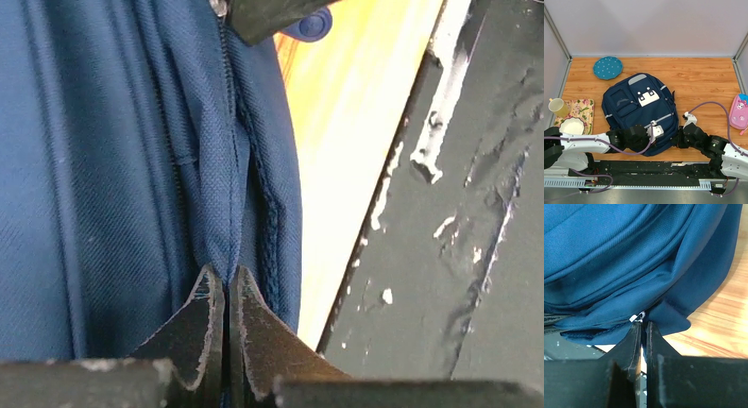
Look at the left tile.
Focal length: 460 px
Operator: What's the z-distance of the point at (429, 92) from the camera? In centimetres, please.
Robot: 23
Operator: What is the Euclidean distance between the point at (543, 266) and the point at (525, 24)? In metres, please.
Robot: 0.12
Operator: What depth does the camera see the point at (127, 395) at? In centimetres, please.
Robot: 3
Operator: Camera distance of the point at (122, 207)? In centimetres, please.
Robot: 14
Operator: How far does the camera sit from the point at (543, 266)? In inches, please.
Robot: 9
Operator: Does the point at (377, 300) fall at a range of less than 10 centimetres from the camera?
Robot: Nope.
